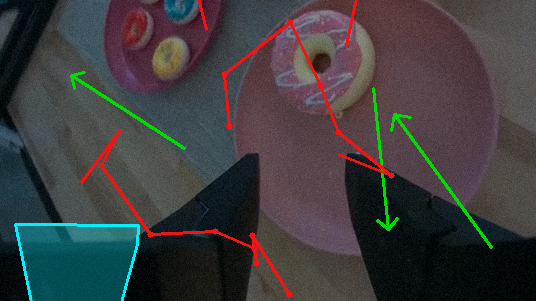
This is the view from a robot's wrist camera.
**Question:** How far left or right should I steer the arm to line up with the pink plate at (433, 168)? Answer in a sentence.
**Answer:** My estimate is 3.7 inches to the right.

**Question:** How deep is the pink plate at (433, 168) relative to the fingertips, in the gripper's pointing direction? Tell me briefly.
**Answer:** 4.0 inches.

